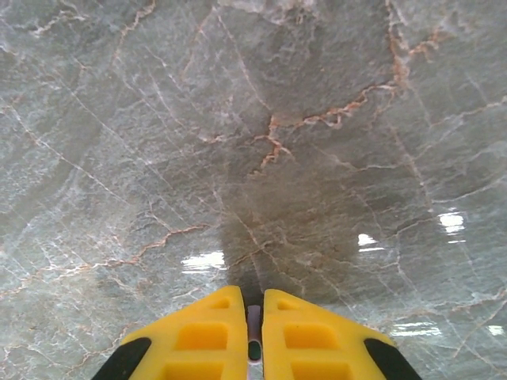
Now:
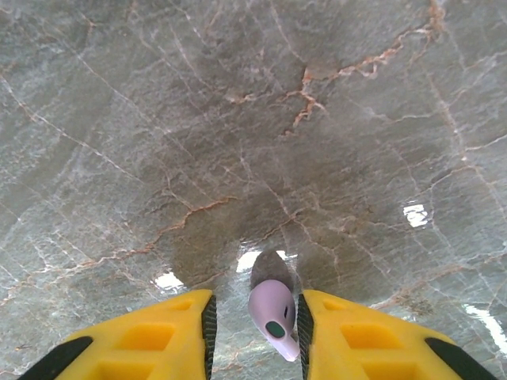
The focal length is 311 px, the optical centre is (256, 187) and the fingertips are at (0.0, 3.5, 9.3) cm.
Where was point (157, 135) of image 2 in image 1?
[139, 165]
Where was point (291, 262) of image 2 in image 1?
[261, 287]
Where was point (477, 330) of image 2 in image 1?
[445, 372]
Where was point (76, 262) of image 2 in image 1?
[75, 265]
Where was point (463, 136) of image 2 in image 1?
[430, 189]
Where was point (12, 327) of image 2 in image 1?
[25, 311]
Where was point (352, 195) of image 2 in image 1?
[318, 234]
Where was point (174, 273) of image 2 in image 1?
[157, 284]
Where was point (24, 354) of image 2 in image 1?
[36, 334]
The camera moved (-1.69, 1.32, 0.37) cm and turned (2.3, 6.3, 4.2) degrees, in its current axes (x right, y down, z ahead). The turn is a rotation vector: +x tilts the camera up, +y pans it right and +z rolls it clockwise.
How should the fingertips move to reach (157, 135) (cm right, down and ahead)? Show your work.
Match in image 1: (139, 165)
Lens distortion: small
Without the rotation = (139, 165) rotated by (-2.3, -6.3, -4.2) degrees = (97, 187)
Parallax in x = 97 - 157 = -60 px
Pixels from centre = 97 - 256 = -159 px
Depth = (focal length × move right - pixels from centre × move ahead) / parallax = (311 × (-1.69) - (-159) × 0.37) / (-60) = (-525.59 - (-58.83)) / (-60) = -466.76 / (-60) = 7.8 cm
Right of the camera = (x - centre x) × depth / focal length = (157 - 256) × 7.8 / 311 = -2.5 cm
Down from the camera = (y - centre y) × depth / focal length = (135 - 187) × 7.8 / 311 = -1.3 cm
Offset = (right, down, depth) - fingertips = (-2.5, -1.3, 7.8) - (0.0, 3.5, 9.3) = (-2.5, -4.8, -1.5) cm
Between the fingers? no
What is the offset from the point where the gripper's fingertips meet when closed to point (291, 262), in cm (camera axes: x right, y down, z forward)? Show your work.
Match in image 1: (261, 287)
Lens distortion: small
Without the rotation = (261, 287) rotated by (-2.3, -6.3, -4.2) degrees = (234, 302)
Parallax in x = 234 - 291 = -57 px
Pixels from centre = 234 - 256 = -22 px
Depth = (focal length × move right - pixels from centre × move ahead) / parallax = (311 × (-1.69) - (-22) × 0.37) / (-57) = (-525.59 - (-8.14)) / (-57) = -517.45 / (-57) = 9.1 cm
Right of the camera = (x - centre x) × depth / focal length = (291 - 256) × 9.1 / 311 = 1.0 cm
Down from the camera = (y - centre y) × depth / focal length = (262 - 187) × 9.1 / 311 = 2.2 cm
Offset = (right, down, depth) - fingertips = (1.0, 2.2, 9.1) - (0.0, 3.5, 9.3) = (1.0, -1.3, -0.2) cm
Between the fingers? maybe
